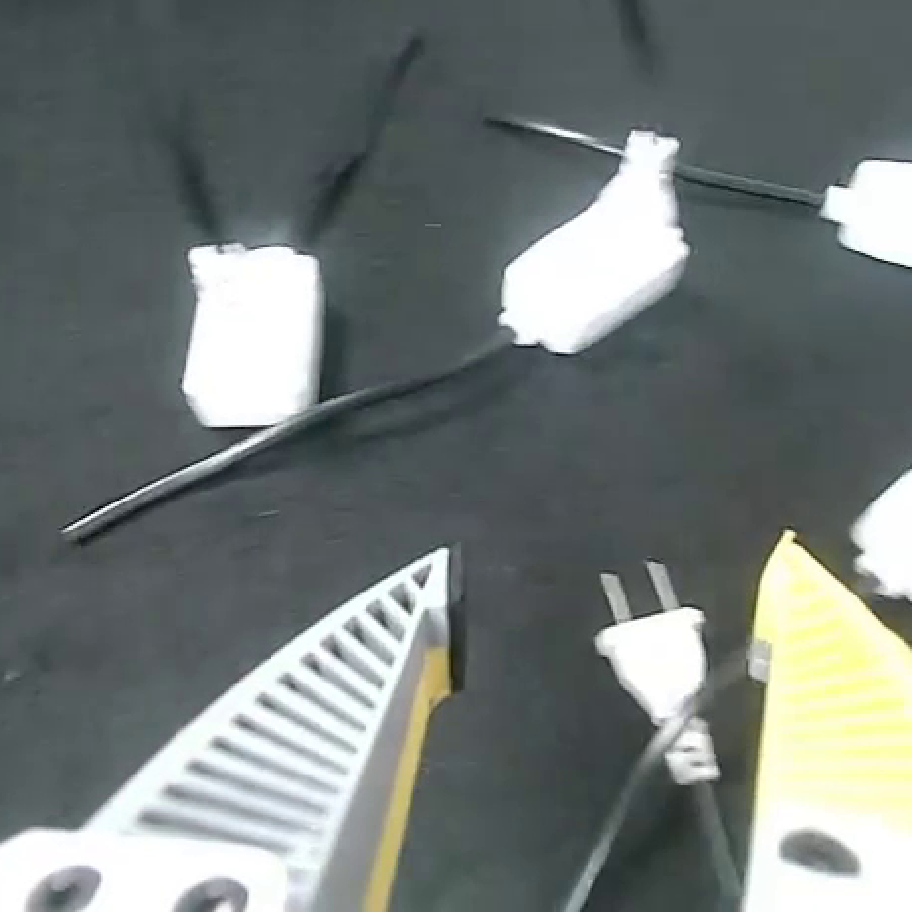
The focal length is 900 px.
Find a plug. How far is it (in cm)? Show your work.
Location: (606, 264)
Opposite edges: (527, 344), (671, 189)
Apparent size = sqrt((671 - 527)^2 + (344 - 189)^2) = 212 px
True size ≈ 6.1 cm
Depth = focal length * true size / apparent size = 900 * 6.1 / 212 = 25.9 cm
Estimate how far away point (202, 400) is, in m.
0.243
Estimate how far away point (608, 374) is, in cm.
27.2
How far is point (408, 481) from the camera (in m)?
0.249
